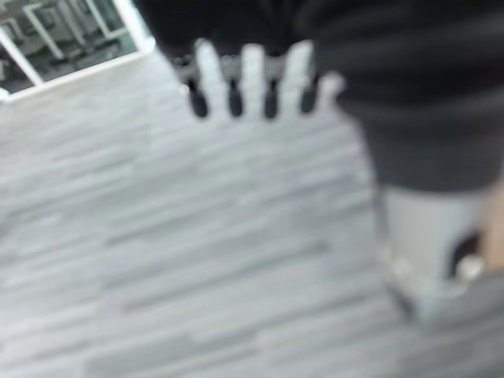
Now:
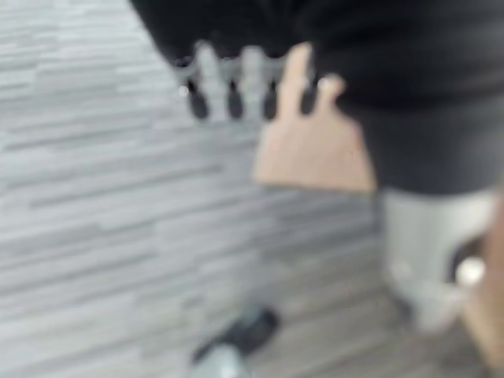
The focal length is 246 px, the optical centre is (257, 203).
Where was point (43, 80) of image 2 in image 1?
[139, 172]
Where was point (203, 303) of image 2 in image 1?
out of view
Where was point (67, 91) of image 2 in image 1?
[158, 179]
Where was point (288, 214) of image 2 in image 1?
[451, 311]
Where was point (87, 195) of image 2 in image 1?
[174, 292]
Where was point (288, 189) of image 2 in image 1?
hidden
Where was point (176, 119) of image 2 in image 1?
[262, 189]
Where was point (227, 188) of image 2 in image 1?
[339, 272]
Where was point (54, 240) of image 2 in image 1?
[140, 355]
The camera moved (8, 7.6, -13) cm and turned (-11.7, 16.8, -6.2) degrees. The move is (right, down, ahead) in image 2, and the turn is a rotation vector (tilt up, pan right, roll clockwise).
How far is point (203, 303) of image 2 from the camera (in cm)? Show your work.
Match in image 1: out of view, so can't triangulate
Depth by eye ≈ 49.9 cm
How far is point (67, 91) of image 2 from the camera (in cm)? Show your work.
Match in image 1: (158, 179)
Lens distortion: small
With the camera's turn undone = (158, 179) rotated by (11.7, -16.8, 6.2) degrees = (58, 98)
Disparity in x = 58 − 67 = -9 px, too small to triangulate
Depth by eye ≈ 75.1 cm
